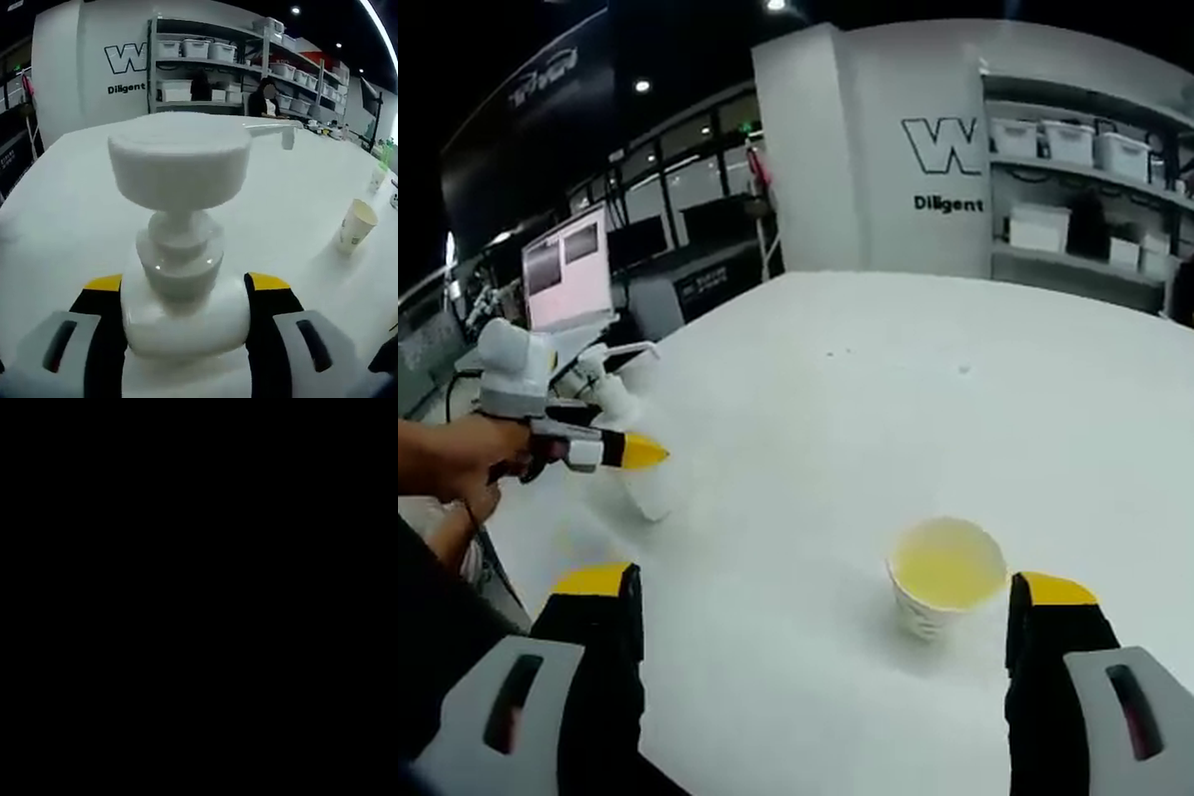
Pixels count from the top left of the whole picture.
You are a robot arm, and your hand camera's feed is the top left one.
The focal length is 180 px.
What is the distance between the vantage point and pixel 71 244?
0.718 ft

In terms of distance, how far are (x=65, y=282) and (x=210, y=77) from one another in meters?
3.020

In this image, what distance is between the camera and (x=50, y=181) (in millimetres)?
359

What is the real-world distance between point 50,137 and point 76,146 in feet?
6.519

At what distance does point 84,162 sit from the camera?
1.445 feet

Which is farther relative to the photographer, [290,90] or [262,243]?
[290,90]

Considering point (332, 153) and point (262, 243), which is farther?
point (332, 153)

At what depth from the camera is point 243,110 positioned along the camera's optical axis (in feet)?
7.310

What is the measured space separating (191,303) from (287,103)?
138.17 inches

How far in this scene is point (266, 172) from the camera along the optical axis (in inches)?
17.27

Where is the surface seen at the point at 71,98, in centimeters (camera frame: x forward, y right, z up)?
(154.4, -162.7, 132.6)

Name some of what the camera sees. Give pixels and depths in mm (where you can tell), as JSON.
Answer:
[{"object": "pale paper cup", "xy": [354, 226]}, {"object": "thin spout", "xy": [272, 126]}, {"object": "pump bottle", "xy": [181, 307], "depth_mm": 68}, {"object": "lettered wall", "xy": [75, 66]}]

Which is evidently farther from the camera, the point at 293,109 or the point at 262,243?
the point at 293,109

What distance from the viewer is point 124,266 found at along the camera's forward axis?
8.15 inches

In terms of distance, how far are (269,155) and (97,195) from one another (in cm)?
51.5

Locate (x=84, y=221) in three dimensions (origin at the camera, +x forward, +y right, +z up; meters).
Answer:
(0.264, -0.202, -0.039)

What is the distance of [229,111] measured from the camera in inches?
100.86

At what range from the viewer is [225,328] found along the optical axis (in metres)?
0.063
